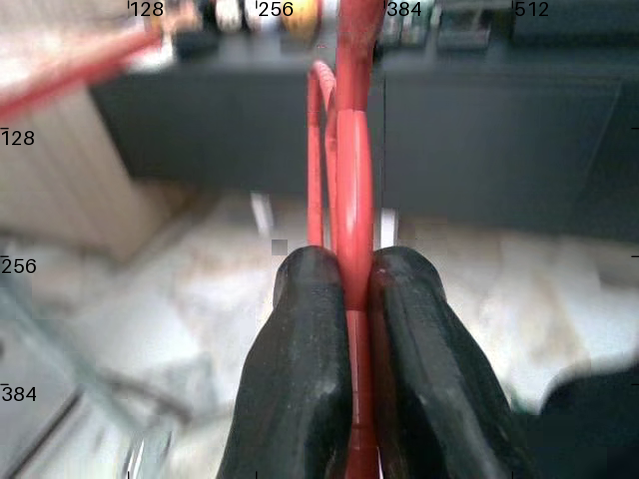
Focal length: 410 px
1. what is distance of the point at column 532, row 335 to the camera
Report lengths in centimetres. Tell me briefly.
87.4 cm from the camera.
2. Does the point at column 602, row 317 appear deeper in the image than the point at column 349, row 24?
yes
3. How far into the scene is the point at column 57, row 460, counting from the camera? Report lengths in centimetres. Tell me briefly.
Looks like 78.1 cm.
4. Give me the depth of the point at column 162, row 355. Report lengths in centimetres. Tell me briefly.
93.1 cm from the camera.
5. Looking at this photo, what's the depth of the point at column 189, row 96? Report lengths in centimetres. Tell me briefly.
Depth: 88.6 cm.
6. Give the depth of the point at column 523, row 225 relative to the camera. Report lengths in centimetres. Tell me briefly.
Close to 82.5 cm.
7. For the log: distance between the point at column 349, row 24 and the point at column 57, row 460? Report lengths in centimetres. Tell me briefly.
Somewhere around 99.4 cm.
